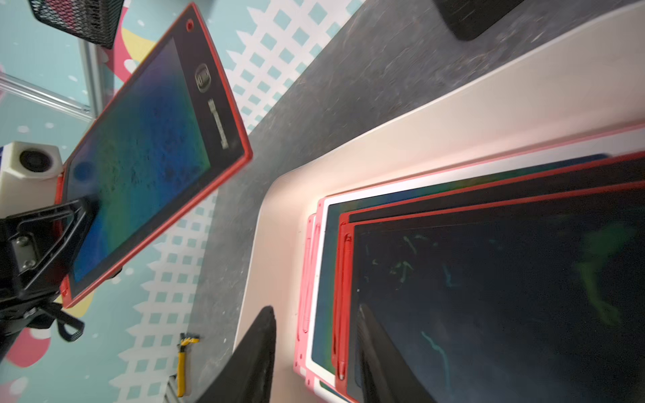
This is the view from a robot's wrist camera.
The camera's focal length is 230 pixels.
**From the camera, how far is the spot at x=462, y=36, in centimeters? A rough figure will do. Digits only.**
23

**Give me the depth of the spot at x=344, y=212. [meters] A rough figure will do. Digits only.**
0.28

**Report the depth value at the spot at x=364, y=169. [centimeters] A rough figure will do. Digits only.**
24

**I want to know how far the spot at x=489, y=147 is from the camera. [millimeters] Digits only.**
176

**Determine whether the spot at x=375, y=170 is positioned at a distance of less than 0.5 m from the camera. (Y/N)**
Y.

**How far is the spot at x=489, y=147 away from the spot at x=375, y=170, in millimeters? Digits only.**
96

